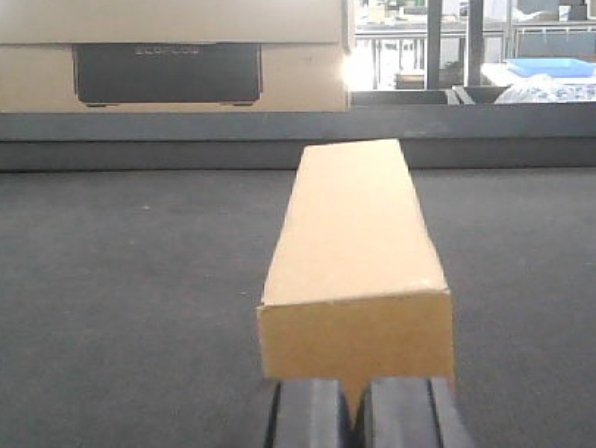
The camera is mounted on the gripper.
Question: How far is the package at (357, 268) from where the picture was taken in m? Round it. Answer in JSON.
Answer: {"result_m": 0.21}

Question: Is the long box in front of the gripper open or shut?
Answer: Shut

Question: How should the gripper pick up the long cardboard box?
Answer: Close the fingers gently across its narrow sides so the cardboard doesn't get crushed.

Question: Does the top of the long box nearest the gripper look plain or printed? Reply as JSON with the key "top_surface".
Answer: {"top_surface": "plain"}

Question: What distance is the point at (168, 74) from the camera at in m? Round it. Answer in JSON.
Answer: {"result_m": 0.96}

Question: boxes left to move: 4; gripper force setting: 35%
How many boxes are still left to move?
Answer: There are 4 boxes left to move.

